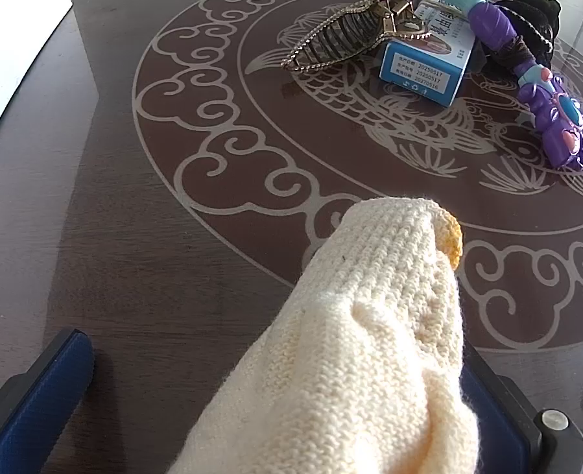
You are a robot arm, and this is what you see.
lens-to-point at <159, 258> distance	13.7 centimetres
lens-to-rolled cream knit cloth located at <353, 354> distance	6.9 centimetres
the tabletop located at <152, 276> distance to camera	13.3 centimetres
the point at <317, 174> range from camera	16.2 centimetres
